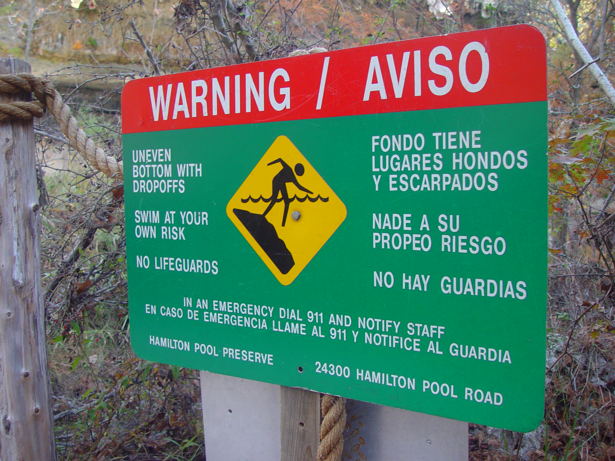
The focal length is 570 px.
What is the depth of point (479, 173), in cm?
67.6
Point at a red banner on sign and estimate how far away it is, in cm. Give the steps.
Pixel: (346, 83)
Endpoints: (122, 107), (543, 61)
Size in pixels = √((543 - 122)² + (107 - 61)²) = 424 px
True size ≈ 55.5 cm
Distance from the camera = focal length × true size / size in pixels = 570 × 55.5 / 424 = 74.6 cm
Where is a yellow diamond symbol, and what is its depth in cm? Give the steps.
Pixel: (285, 211)
Endpoints: (278, 137), (291, 282)
Size in pixels = √((291 - 278)² + (282 - 137)²) = 146 px
True size ≈ 20.5 cm
Distance from the camera = focal length × true size / size in pixels = 570 × 20.5 / 146 = 80.0 cm
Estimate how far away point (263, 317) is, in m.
0.823
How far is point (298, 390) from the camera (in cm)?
81.2
